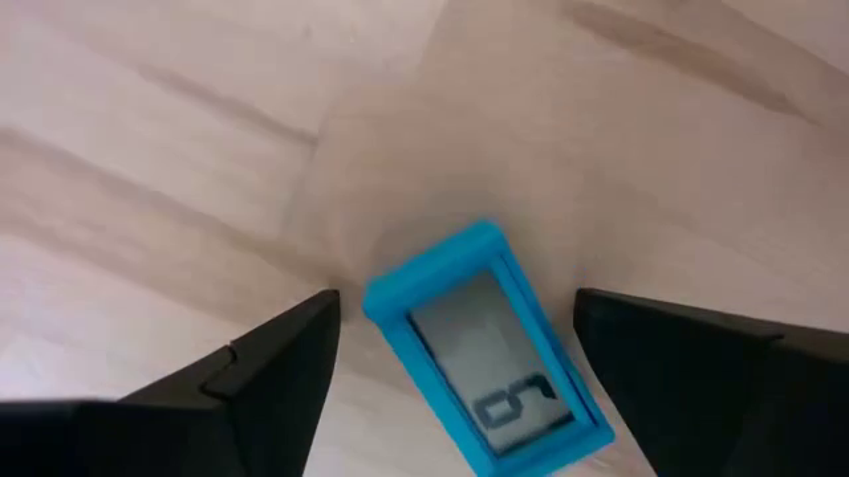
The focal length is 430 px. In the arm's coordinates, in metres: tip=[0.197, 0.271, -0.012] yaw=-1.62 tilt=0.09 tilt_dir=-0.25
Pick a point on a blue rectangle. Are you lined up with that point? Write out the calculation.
Blue rectangle: pixel (484, 353)
Where the gripper would land: (464, 310)
Error right in the image ≈ 0.004 m
Error up in the image ≈ -0.008 m
Image right, in the arm's axes = (cos(yaw), sin(yaw)) = (cos(-1.62), sin(-1.62)) = (-0.049, -0.999)
Image up, in the arm's axes = (-sin(yaw), cos(yaw)) = (0.999, -0.049)
Move = error right × image right + error up × image up = 0.004 × (-0.049, -0.999) + (-0.008) × (0.999, -0.049) = (-0.008, -0.004) m
New position = tip + move = (0.197, 0.271) + (-0.008, -0.004) = (0.189, 0.267) m
Distance to move = √((-0.008)² + (-0.004)²) = 0.009 m
Lined up (within 0.02 m)? 0.009 < 0.02, so yes
